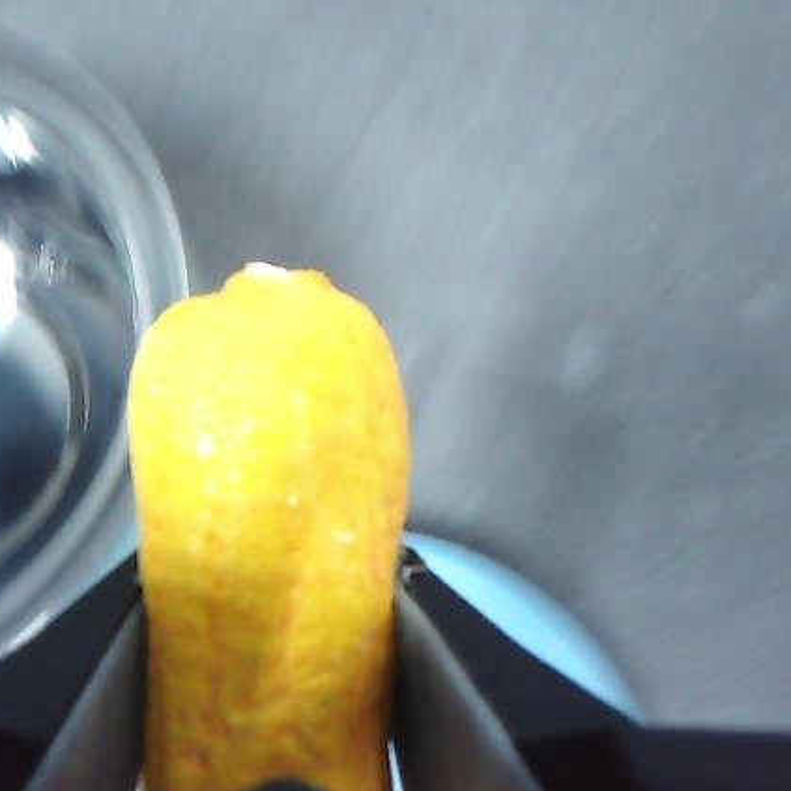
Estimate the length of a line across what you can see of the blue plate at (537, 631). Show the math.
True size ≈ 10.3 cm
Opposite edges: (427, 534), (636, 701)
Size in the image = √((636 - 427)² + (701 - 534)²) = 268 px
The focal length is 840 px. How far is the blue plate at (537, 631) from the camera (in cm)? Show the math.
Depth = focal length × true size / size in the image = 840 × 10.3 / 268 = 32.3 cm
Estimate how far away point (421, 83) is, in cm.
42.0
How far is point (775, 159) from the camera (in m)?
0.40
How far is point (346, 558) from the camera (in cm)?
10.0
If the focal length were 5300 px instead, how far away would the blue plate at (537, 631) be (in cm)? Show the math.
Depth = focal length × true size / size in the image = 5300 × 10.3 / 268 = 203.7 cm
